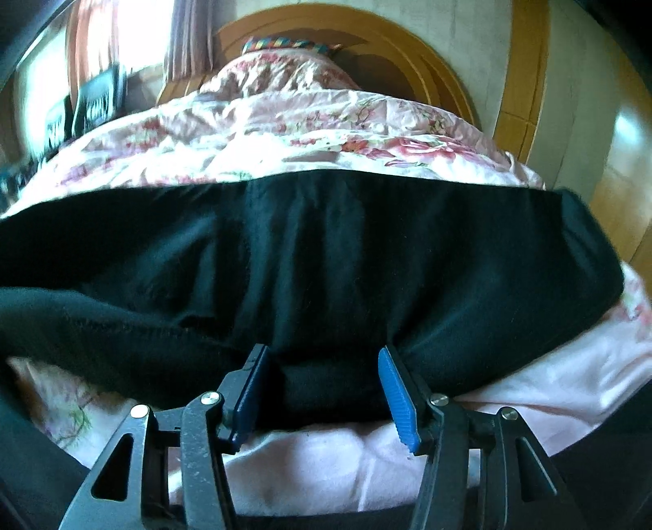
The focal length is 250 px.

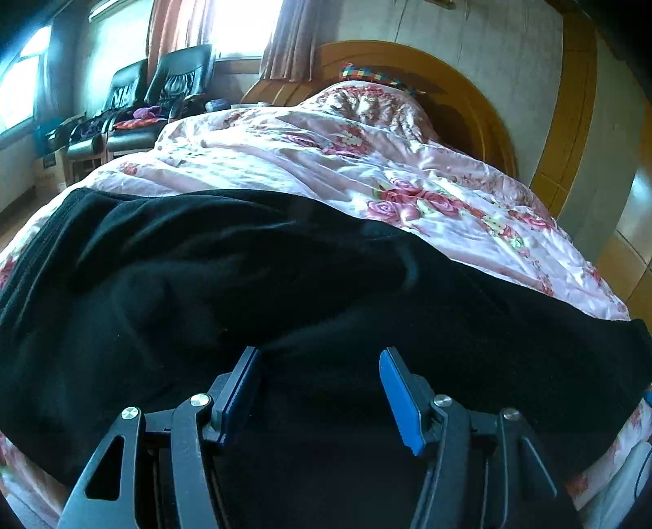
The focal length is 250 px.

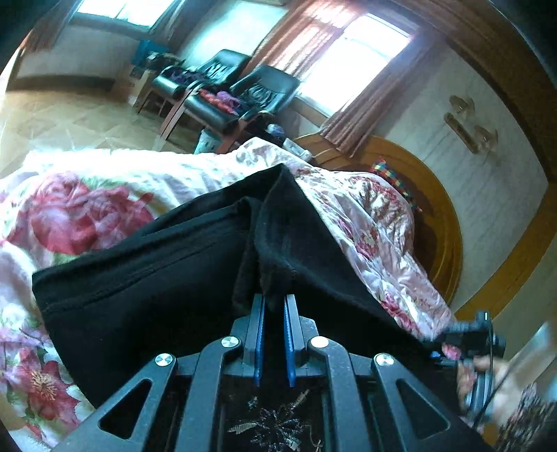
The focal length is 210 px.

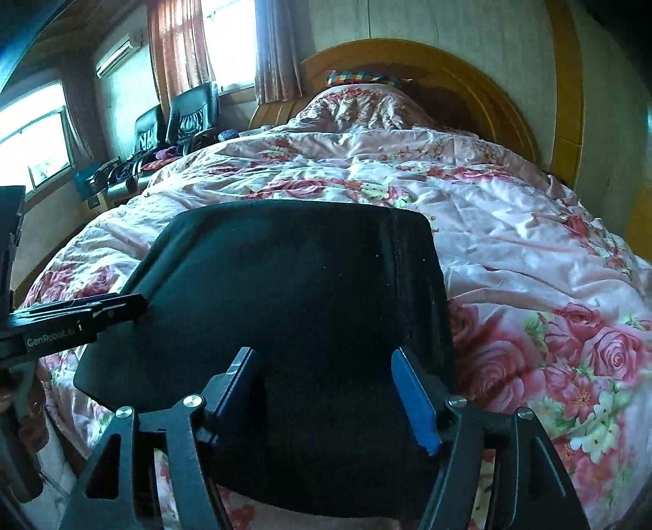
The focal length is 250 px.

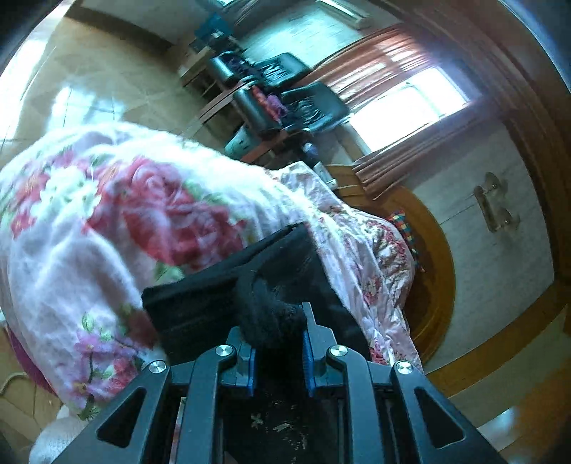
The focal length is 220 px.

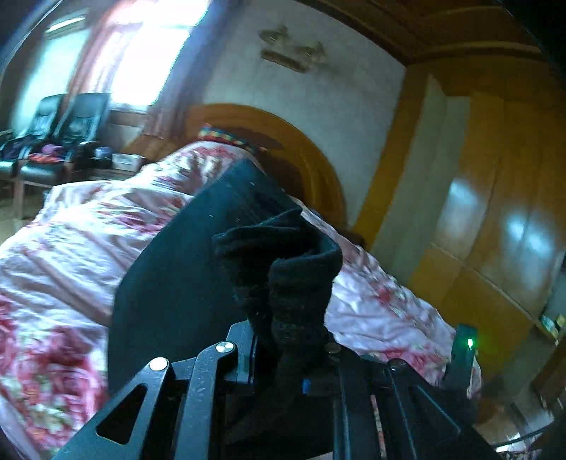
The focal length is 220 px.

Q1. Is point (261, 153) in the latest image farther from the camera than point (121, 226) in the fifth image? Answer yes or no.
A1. Yes.

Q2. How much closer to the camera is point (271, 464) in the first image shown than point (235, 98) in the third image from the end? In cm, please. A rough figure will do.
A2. 150

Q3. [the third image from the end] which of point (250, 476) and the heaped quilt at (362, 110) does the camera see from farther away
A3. heaped quilt at (362, 110)

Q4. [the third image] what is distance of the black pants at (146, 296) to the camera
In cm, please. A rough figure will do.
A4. 10

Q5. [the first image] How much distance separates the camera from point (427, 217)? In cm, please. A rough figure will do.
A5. 14

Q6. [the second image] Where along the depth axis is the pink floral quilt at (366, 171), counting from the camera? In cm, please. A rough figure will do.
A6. 38

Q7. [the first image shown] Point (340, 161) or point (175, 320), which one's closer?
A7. point (175, 320)

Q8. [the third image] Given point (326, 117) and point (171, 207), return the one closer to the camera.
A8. point (171, 207)

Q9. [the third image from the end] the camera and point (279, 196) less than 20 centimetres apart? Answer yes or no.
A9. No.

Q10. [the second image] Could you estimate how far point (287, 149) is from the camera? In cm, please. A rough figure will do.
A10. 34

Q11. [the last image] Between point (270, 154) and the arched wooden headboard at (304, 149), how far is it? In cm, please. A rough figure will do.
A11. 33

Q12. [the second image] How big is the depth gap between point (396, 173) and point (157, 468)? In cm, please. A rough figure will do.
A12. 38

